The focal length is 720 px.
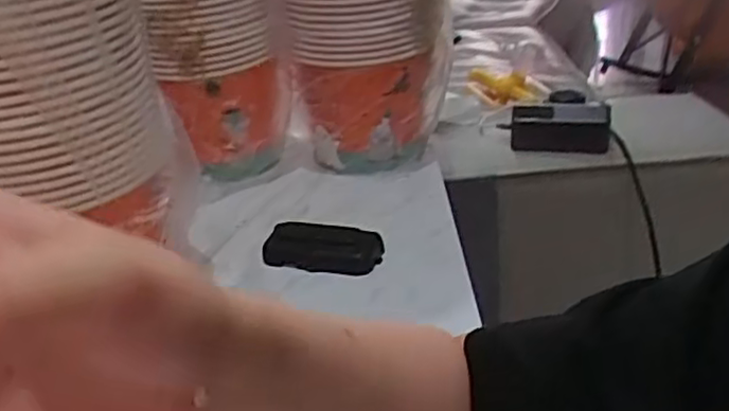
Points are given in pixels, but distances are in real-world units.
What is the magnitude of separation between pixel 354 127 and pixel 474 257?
30.1cm

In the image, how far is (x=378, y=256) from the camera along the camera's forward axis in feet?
2.114

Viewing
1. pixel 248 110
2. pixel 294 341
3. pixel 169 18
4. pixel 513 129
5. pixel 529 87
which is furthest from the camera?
pixel 529 87

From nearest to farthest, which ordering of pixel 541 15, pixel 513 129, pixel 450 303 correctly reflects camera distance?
pixel 450 303, pixel 513 129, pixel 541 15

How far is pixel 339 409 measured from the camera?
0.293m

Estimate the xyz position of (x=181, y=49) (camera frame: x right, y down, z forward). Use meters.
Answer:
(-0.181, -0.155, 0.710)

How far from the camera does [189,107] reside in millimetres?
734

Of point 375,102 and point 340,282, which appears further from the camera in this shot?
point 375,102

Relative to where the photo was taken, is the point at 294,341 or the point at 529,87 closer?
the point at 294,341

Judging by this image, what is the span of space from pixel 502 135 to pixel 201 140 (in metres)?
0.449

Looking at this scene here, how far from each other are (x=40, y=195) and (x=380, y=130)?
1.219 feet

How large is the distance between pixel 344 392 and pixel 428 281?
321 mm

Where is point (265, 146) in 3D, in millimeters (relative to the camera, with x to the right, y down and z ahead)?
(-109, -65, 788)

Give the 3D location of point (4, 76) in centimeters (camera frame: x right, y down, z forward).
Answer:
(-22.2, -7.9, 44.2)

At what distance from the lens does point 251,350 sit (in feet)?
0.764

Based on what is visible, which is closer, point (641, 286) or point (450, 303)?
point (641, 286)

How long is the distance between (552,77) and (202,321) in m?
1.628

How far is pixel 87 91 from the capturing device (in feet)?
1.552

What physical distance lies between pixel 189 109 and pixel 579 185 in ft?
1.718

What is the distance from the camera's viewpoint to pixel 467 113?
1.080 m

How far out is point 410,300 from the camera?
0.592 meters

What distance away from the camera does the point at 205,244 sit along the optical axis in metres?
0.685

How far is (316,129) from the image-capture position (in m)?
0.789
